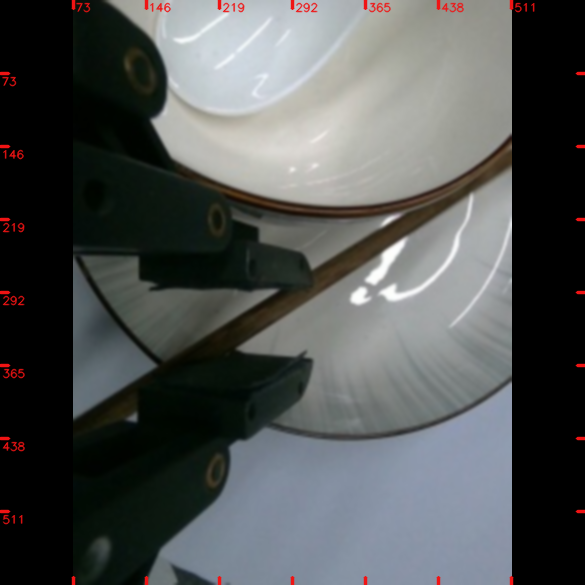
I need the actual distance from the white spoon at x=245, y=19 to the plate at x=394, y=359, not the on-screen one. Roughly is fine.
About 0.11 m.
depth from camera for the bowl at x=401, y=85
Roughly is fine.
About 0.12 m.
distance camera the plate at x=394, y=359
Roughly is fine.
About 0.14 m.
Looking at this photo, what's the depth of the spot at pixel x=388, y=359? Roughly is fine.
About 0.14 m.
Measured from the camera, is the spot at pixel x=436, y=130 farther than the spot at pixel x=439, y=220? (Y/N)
N.
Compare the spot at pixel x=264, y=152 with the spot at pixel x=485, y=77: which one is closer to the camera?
The spot at pixel x=485, y=77.
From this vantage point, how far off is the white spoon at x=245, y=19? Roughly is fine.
About 0.11 m.
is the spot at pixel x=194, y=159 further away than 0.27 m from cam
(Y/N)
N.
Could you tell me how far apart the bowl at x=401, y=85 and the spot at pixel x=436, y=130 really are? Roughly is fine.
About 0.03 m.
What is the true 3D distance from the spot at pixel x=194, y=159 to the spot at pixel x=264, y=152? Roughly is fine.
About 0.02 m.
